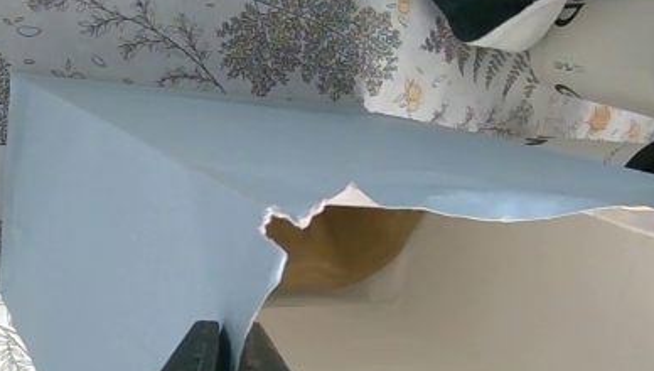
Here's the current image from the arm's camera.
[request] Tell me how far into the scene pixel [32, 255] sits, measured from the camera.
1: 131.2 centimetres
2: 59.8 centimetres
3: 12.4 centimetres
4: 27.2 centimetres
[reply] 4
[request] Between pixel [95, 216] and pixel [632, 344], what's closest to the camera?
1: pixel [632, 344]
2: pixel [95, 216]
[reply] 2
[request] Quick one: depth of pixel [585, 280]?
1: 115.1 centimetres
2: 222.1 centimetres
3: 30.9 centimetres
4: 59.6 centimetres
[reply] 3
